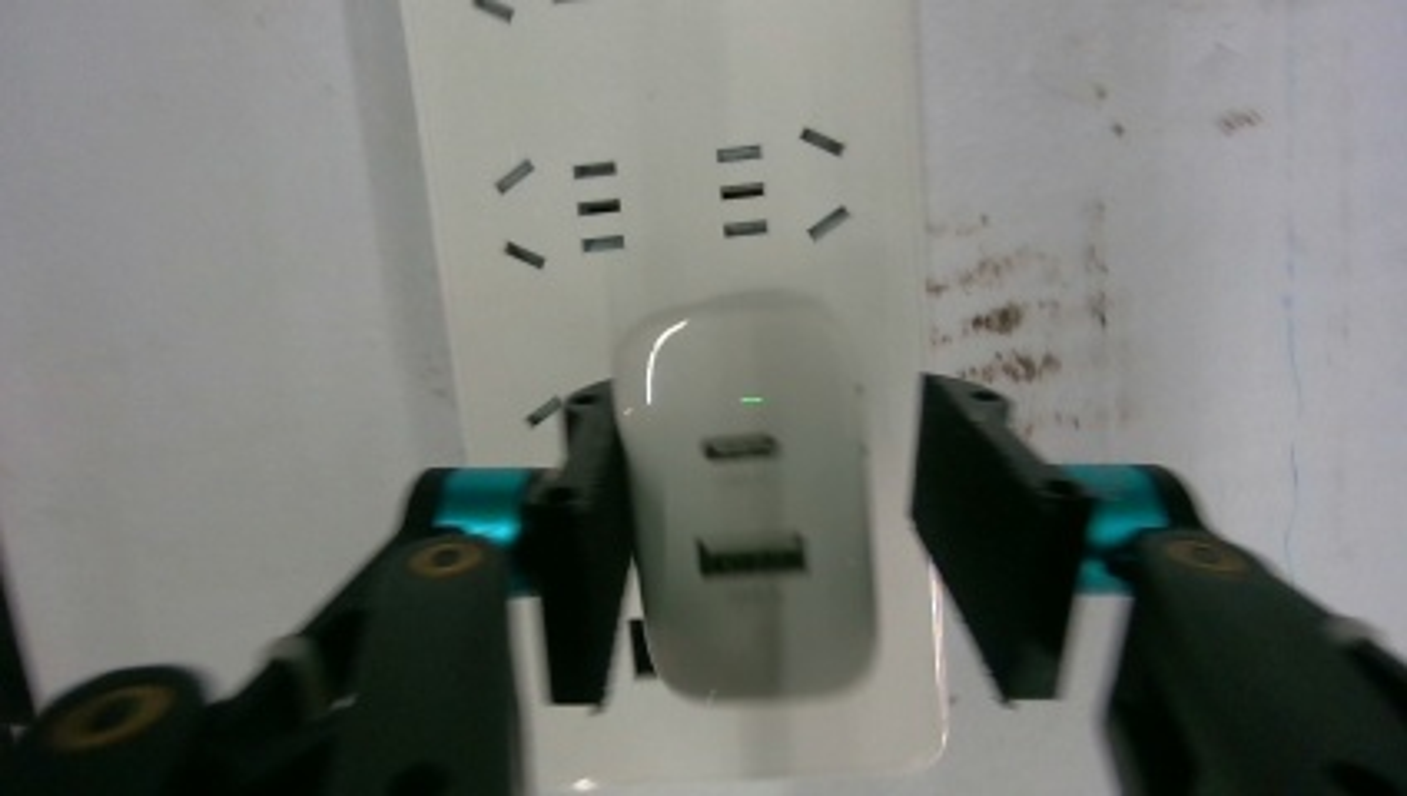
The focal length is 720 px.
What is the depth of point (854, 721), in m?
0.139
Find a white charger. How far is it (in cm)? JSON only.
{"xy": [748, 499], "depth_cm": 9.1}
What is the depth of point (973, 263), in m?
0.153
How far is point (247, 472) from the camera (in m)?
0.169
